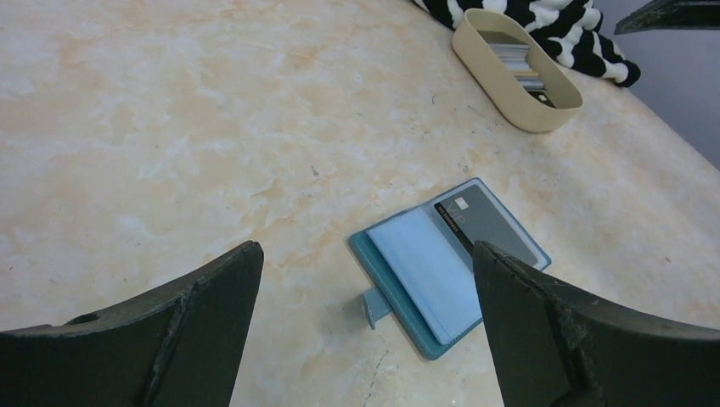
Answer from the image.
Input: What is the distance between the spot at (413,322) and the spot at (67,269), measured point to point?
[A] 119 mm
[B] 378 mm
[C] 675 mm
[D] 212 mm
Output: [D] 212 mm
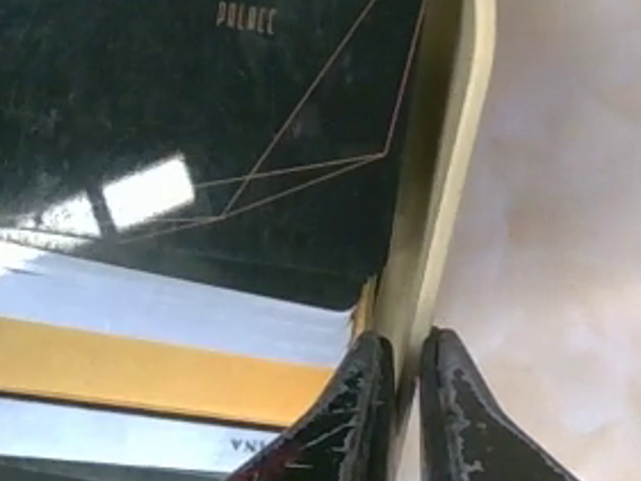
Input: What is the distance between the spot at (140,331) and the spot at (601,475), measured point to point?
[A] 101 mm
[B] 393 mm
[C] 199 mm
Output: [A] 101 mm
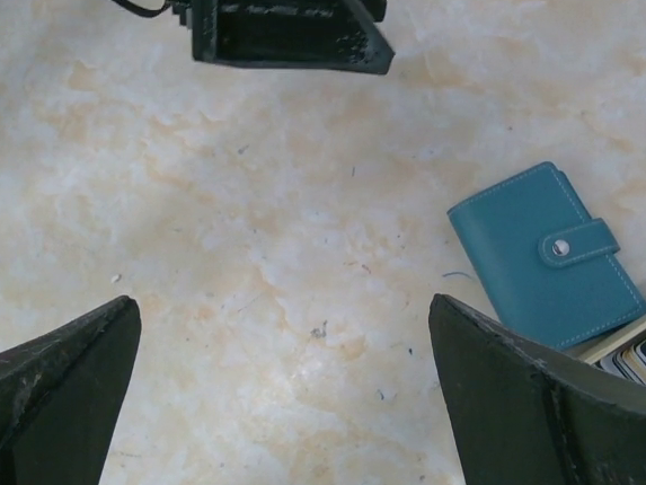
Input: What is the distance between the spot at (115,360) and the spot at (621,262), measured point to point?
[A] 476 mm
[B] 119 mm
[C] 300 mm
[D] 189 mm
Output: [C] 300 mm
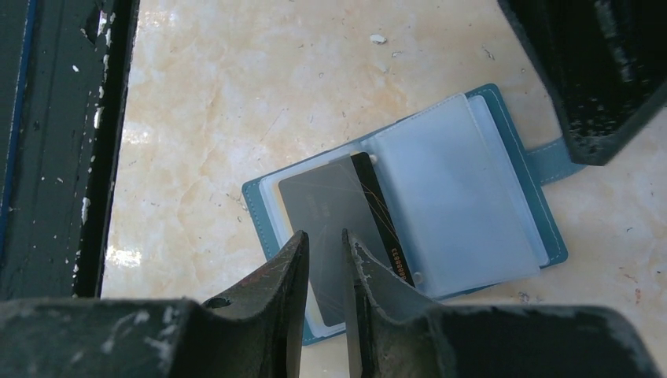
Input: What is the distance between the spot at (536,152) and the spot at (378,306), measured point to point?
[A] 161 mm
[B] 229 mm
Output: [A] 161 mm
